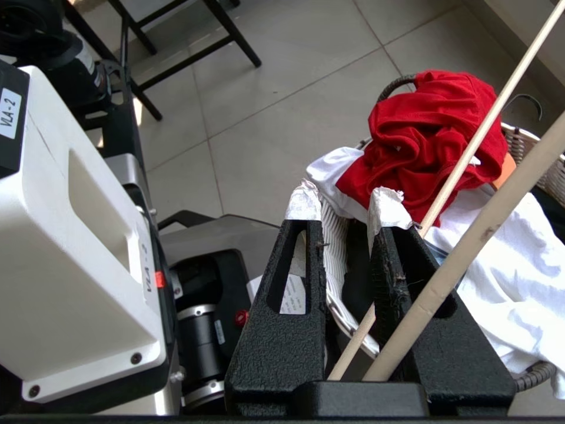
Which one is closer to the lens, point (246,189) or point (361,224), in this image?
point (361,224)

Camera-to-point (245,253) range? [inches] Round it.
28

Depth estimate for point (534,87), please. [inches] Round it.
33

Measure point (245,253) to point (509,232), straight line. [inches] Round it.
17

What's the distance from my viewpoint to point (309,126)? [inches] Round it.
43

Estimate how far from the lens point (509,232) is. [inches] Round it.
17

Is point (386,21) nearer than 90 inches to the camera or not?
Yes

